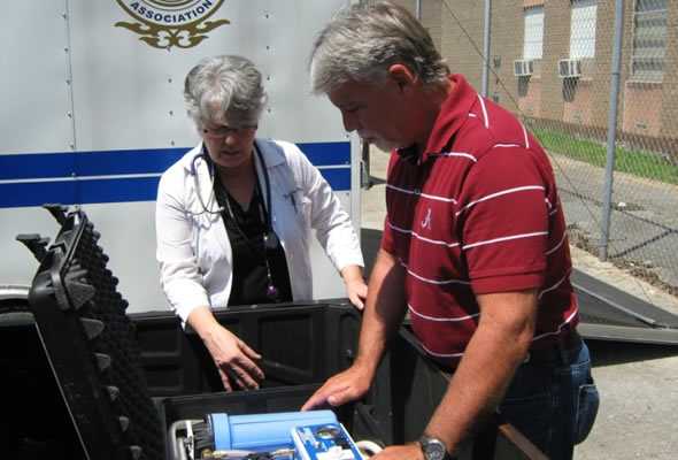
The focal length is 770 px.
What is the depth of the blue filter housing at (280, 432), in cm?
186.9
